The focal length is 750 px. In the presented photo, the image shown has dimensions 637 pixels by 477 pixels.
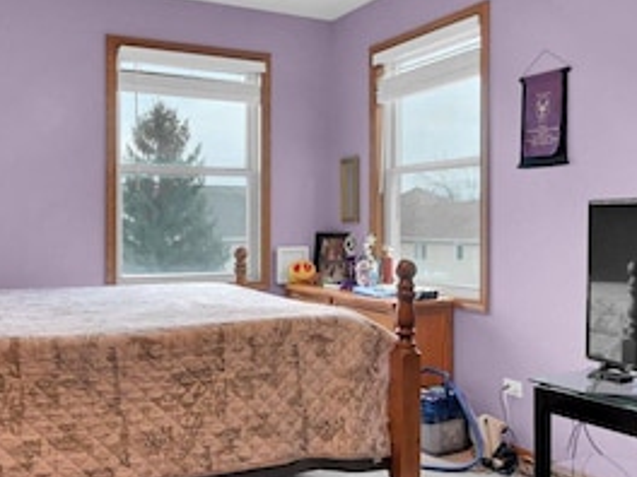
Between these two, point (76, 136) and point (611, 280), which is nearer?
point (611, 280)

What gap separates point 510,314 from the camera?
3.73m

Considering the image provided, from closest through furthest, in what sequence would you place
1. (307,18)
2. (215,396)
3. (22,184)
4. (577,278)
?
(215,396)
(577,278)
(22,184)
(307,18)

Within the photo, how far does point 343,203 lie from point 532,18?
189 cm

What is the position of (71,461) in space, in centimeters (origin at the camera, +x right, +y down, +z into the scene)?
(-79, 71, 237)

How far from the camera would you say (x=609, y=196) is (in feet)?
10.6

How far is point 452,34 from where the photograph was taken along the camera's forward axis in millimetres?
4103

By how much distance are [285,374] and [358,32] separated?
2878 millimetres

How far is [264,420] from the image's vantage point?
2.71 meters

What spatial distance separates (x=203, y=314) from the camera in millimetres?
2917

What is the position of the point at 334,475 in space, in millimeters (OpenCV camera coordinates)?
(68, 1072, 3388)

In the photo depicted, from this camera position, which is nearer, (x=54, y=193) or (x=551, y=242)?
(x=551, y=242)

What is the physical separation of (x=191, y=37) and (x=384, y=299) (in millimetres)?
2099

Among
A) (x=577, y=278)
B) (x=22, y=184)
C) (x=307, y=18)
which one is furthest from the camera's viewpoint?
(x=307, y=18)

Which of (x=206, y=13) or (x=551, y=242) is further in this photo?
(x=206, y=13)

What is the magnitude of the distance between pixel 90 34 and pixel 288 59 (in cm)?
132

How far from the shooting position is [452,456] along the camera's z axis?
12.3ft

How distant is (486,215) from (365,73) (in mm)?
1461

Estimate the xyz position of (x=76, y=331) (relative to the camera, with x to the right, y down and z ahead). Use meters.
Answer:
(-0.81, 0.31, 2.49)

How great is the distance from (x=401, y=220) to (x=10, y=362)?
113 inches

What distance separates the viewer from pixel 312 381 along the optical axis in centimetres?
281

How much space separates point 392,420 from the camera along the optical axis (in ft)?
9.63

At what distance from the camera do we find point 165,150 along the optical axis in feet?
15.7
